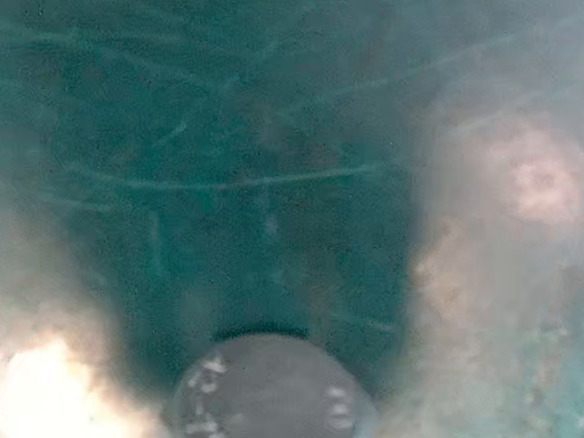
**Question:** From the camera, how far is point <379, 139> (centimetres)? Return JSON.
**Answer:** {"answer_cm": 7.7}

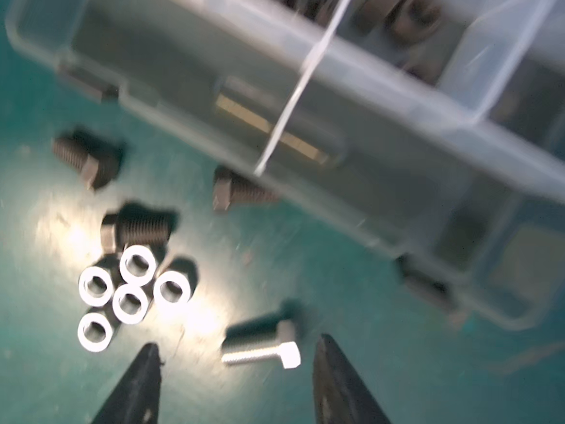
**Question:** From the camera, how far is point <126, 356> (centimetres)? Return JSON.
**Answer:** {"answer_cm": 21.9}

